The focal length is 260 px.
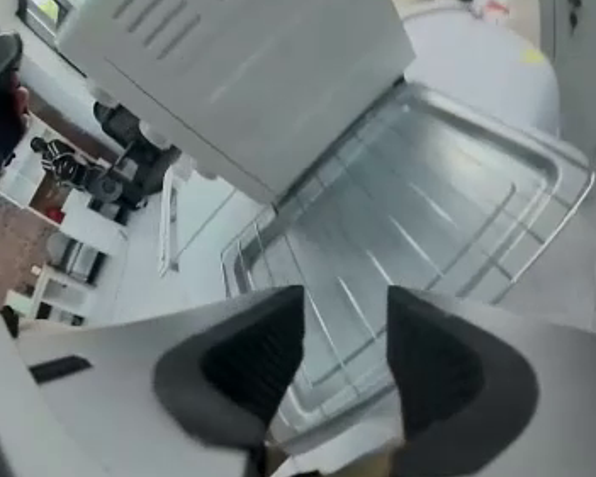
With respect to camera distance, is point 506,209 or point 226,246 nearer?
point 506,209

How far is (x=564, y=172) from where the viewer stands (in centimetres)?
11.6

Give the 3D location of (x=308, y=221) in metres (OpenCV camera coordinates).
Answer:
(0.010, -0.017, 0.273)

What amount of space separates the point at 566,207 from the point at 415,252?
11.5 centimetres

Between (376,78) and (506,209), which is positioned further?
(376,78)

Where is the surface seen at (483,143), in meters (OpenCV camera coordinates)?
(0.156, -0.073, 0.171)

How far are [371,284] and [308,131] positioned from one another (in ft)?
0.520

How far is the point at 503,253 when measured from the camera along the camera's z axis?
14.5 centimetres

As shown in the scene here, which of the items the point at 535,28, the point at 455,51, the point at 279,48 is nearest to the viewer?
the point at 279,48

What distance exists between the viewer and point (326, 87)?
215 mm

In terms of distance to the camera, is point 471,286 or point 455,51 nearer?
point 471,286

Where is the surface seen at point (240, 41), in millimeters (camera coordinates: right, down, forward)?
(-52, -149, 162)

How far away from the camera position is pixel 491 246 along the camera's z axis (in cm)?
15.3

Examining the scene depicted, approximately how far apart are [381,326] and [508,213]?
0.418ft

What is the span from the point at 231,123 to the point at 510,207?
23.9 cm

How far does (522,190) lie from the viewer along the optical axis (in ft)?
0.471

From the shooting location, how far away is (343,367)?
0.665 ft

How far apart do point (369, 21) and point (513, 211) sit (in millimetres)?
213

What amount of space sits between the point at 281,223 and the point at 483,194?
0.204 meters

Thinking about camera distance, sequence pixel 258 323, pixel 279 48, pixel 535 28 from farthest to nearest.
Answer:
1. pixel 535 28
2. pixel 279 48
3. pixel 258 323

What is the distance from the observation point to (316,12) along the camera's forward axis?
15.9 cm

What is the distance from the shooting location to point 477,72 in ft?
0.625

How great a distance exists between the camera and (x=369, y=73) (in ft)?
0.715
